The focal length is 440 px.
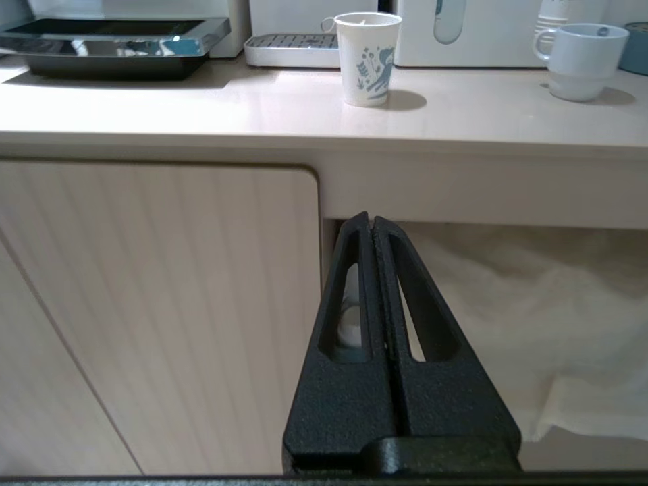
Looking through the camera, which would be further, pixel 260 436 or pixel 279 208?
pixel 260 436

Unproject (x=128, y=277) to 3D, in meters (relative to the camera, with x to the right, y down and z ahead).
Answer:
(-0.257, 0.045, 0.587)

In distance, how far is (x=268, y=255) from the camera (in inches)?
21.47

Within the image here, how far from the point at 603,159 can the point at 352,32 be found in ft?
0.951

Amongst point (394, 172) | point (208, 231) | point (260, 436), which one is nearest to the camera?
point (394, 172)

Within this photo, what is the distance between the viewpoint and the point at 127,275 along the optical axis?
585mm

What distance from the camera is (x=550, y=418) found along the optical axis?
28.41 inches

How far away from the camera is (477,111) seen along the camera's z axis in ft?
1.656

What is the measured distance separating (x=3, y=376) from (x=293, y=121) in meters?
0.713

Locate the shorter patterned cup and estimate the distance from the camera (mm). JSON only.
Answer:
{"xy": [368, 60], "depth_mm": 478}

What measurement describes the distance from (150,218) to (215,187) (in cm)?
9.6

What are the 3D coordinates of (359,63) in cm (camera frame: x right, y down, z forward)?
(3.9, -19.7, 48.2)

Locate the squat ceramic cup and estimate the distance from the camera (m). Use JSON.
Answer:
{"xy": [579, 60], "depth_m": 0.494}

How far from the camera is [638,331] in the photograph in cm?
70.0

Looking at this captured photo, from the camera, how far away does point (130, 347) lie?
2.236 ft

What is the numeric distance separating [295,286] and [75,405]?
1.782 ft

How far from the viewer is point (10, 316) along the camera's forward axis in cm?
66.9

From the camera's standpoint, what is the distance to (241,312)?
0.612 m

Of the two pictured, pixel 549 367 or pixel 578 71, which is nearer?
pixel 578 71
